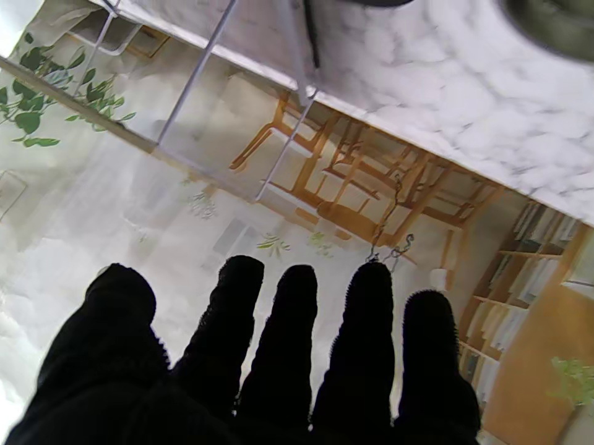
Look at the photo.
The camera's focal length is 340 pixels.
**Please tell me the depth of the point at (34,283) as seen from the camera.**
The range from the camera to the point at (34,283) is 76.4 cm.

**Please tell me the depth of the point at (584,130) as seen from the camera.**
The range from the camera to the point at (584,130) is 28.8 cm.

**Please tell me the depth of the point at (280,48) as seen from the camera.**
The range from the camera to the point at (280,48) is 41.3 cm.

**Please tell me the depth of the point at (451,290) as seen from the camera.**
The range from the camera to the point at (451,290) is 79.7 cm.

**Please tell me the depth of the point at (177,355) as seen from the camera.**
The range from the camera to the point at (177,355) is 70.8 cm.

